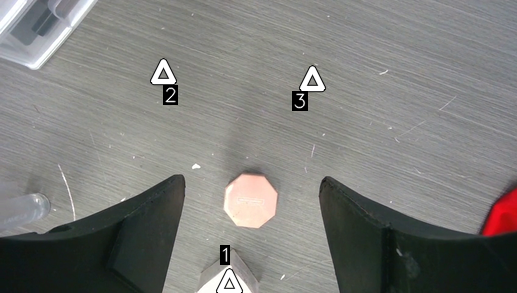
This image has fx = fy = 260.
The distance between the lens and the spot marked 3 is 341 mm.
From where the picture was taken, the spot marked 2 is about 343 mm away.
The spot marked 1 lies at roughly 299 mm from the camera.
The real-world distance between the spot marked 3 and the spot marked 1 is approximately 267 mm.
